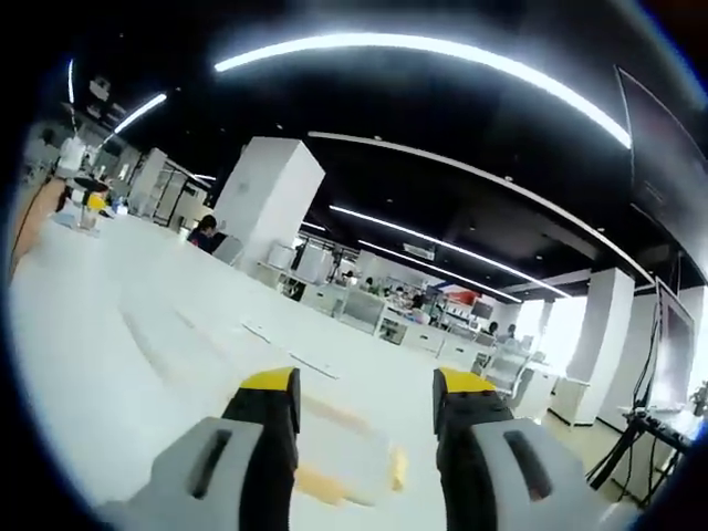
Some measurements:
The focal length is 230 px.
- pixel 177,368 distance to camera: 0.21 metres
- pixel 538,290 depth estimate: 4.18 metres
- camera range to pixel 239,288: 0.85 metres
